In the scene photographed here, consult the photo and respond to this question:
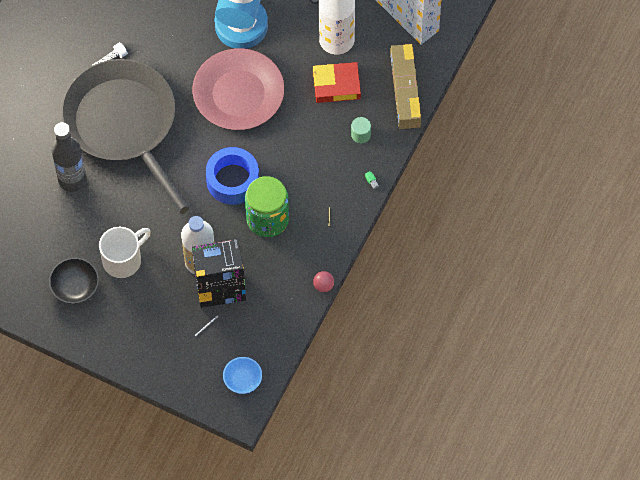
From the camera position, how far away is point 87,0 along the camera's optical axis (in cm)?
565.6

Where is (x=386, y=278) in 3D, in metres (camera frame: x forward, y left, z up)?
(6.134, -0.156, -0.091)

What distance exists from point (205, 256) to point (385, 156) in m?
0.503

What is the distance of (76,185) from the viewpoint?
214.31 inches

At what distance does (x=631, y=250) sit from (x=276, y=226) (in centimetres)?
114.0

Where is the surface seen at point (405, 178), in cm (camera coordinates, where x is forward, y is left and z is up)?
(624.2, -20.5, 14.7)

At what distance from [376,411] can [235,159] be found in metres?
0.832

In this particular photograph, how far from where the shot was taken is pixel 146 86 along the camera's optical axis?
18.252 feet

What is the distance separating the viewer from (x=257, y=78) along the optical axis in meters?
5.570

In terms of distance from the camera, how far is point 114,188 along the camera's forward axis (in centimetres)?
546.8

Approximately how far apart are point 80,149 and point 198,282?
385mm

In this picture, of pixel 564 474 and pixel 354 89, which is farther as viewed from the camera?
pixel 564 474

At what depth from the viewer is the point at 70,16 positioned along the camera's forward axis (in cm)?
564.0

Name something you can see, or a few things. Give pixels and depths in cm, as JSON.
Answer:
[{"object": "bolt", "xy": [115, 53], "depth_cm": 557.7}, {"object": "bowl", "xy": [242, 375], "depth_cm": 528.8}]

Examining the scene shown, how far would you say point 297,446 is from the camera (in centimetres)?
596.1

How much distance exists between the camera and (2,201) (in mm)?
5457
